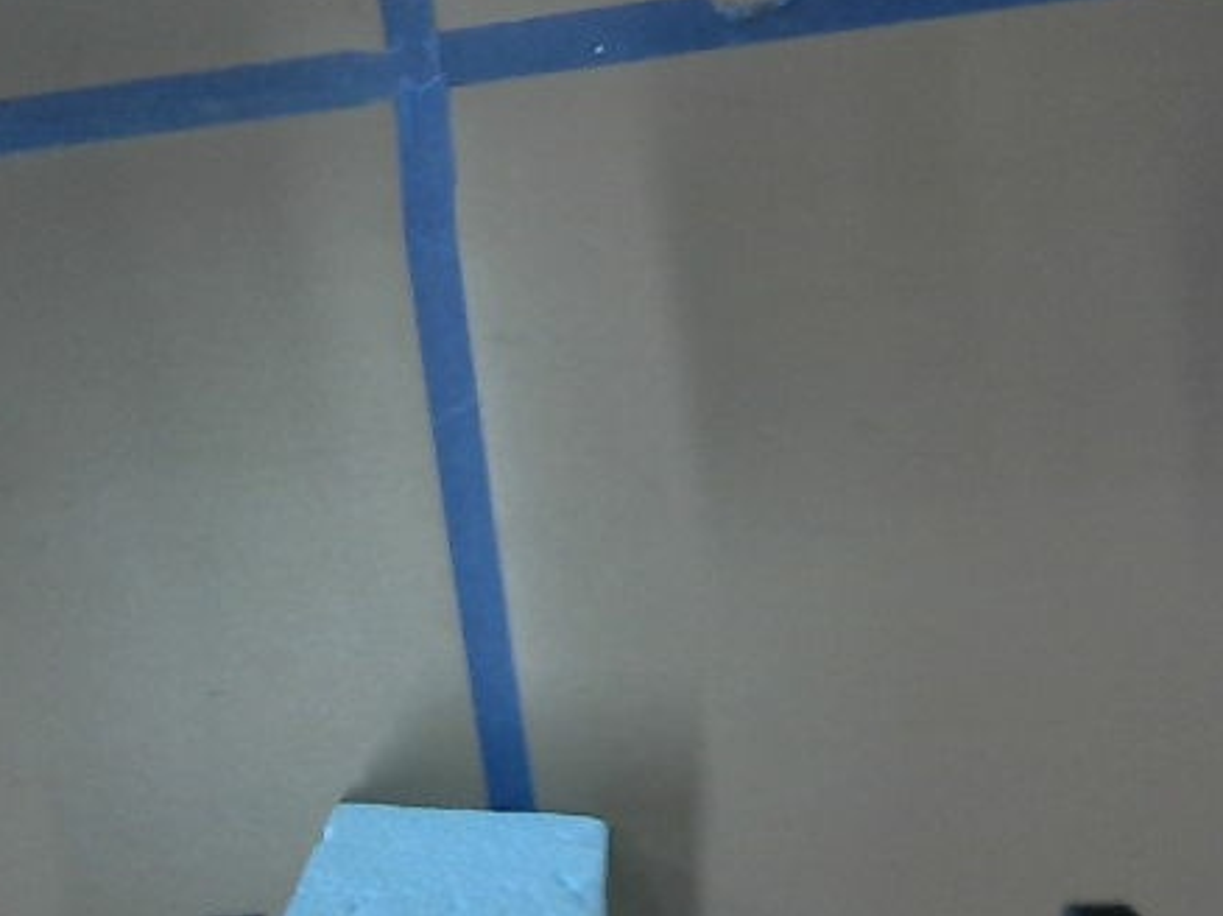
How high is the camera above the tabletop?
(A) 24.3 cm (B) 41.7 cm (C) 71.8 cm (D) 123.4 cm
(A) 24.3 cm
